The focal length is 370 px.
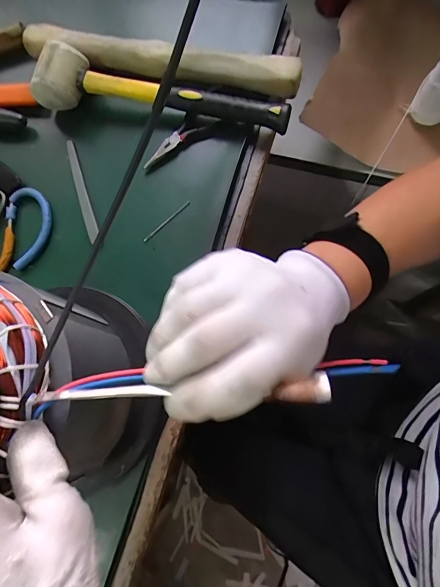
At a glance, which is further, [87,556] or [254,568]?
[254,568]

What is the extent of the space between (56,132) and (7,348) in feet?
1.180

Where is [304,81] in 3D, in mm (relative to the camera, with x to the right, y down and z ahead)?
(169, -424, 748)

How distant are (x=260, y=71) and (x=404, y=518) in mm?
489

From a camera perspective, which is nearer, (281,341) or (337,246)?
(281,341)

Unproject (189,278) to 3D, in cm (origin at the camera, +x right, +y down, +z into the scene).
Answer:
(-1.7, -0.8, 20.1)

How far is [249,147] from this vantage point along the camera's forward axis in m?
0.417

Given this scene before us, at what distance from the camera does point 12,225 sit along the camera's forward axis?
1.361 feet

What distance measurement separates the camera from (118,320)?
1.199 feet

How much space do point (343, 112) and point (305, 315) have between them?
0.662m

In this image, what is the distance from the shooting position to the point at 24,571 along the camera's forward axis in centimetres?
14.2

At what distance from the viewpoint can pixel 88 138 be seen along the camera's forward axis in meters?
0.472

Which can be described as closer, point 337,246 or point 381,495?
point 337,246

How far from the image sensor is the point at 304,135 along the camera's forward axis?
1.772 ft

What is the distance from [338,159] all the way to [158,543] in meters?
1.065

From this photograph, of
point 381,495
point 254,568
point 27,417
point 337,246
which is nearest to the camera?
point 27,417

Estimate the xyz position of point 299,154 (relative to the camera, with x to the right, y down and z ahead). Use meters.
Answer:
(0.123, -0.217, 0.585)

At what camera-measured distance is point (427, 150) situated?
67.4 centimetres

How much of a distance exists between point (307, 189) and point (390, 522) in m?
0.483

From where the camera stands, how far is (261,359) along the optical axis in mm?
174

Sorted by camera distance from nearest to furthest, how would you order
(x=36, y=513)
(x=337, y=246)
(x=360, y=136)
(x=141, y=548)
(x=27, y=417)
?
(x=36, y=513)
(x=27, y=417)
(x=337, y=246)
(x=141, y=548)
(x=360, y=136)

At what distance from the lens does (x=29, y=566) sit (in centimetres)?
14.4

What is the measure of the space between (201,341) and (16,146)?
40.1 centimetres
